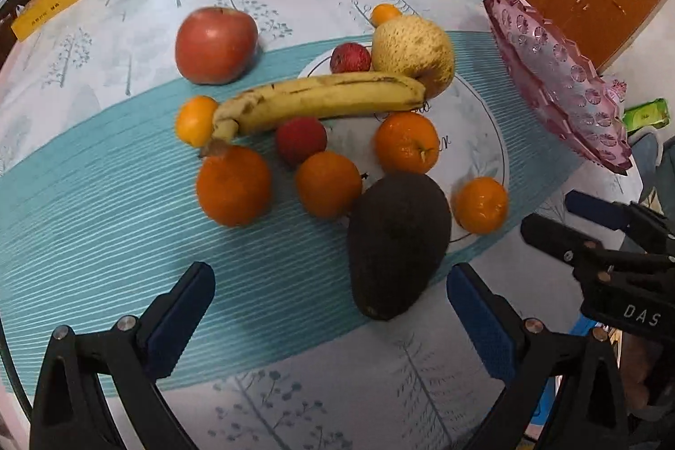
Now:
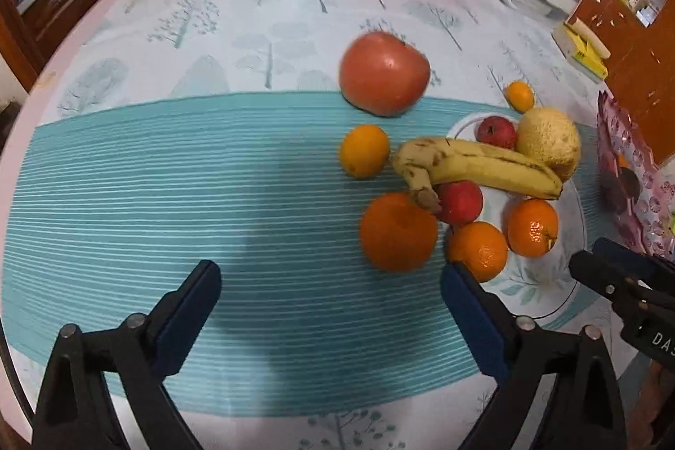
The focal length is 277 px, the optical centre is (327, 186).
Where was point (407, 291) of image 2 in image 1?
[269, 242]
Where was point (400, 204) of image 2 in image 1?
[217, 161]
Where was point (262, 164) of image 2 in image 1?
[128, 162]
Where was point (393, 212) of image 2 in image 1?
[214, 168]
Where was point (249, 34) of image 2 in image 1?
[114, 52]
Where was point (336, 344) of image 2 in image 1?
[214, 306]
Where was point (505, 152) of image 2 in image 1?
[349, 75]
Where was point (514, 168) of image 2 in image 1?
[361, 88]
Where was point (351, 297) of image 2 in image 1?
[216, 258]
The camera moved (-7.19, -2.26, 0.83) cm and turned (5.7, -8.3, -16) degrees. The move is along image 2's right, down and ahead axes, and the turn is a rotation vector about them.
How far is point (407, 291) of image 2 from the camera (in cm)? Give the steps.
In image 1: (269, 242)
Lens distortion: too large to triangulate
Estimated depth ≈ 15.8 cm
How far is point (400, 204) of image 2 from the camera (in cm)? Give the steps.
In image 1: (217, 161)
Lens distortion: small
Corrected for the turn = (217, 161) rotated by (-5.7, 8.3, 16) degrees = (268, 166)
Shift in x = 268 - 400 = -132 px
Pixels from centre = 268 - 327 = -59 px
Depth = (focal length · move right - pixels from centre · move ahead) / shift = (277 · (-7.19) - (-59) · 0.83) / (-132) = (-1991.63 - (-48.97)) / (-132) = -1942.66 / (-132) = 14.7 cm
